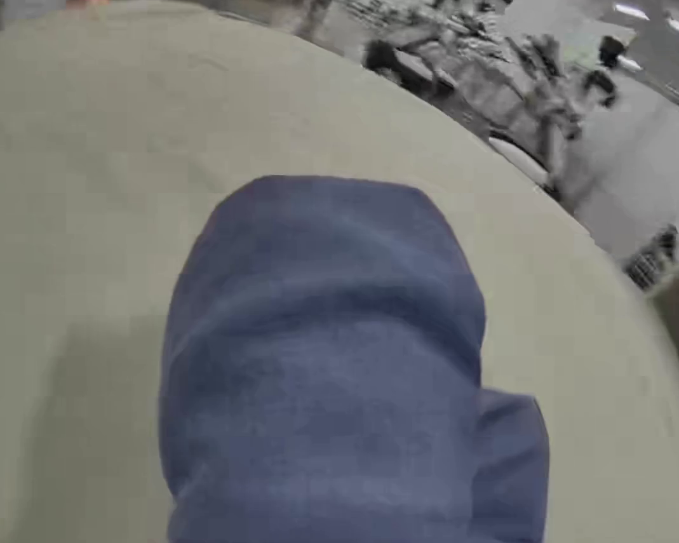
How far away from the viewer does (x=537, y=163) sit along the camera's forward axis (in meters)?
2.32

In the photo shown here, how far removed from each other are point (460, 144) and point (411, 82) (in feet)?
10.29

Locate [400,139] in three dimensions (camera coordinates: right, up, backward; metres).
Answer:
(0.086, 0.188, -0.492)

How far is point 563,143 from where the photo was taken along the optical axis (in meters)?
2.29

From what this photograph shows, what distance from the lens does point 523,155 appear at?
229.9cm

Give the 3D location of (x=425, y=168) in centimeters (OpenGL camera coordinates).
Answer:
(11.0, 13.6, -45.5)

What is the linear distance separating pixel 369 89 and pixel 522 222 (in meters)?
0.37

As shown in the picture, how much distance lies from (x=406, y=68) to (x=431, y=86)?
293 mm

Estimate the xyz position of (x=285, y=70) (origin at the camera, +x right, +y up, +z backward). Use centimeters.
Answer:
(-7.7, 32.2, -52.3)

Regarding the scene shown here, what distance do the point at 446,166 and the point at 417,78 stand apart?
3.29 metres

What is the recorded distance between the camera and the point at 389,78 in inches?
130.77

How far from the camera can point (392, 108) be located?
2.003ft

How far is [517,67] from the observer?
3.09 meters

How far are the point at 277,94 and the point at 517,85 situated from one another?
366.9 centimetres

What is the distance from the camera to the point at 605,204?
9.243 ft

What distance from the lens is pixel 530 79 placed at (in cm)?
295.5

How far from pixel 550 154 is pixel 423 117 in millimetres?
2332

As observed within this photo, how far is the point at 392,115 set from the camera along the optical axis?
1.865ft
